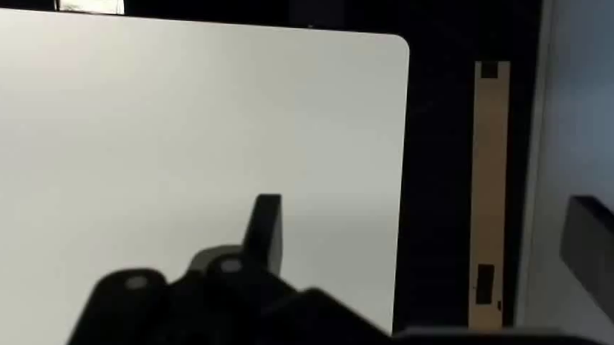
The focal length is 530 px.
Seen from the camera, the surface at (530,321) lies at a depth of 1.488 metres.
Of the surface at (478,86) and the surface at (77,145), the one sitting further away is the surface at (478,86).
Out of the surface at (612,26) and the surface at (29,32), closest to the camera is the surface at (29,32).
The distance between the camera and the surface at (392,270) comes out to 0.622 metres.
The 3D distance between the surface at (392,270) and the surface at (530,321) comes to 1.061 metres.
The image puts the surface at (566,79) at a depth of 1.335 metres.
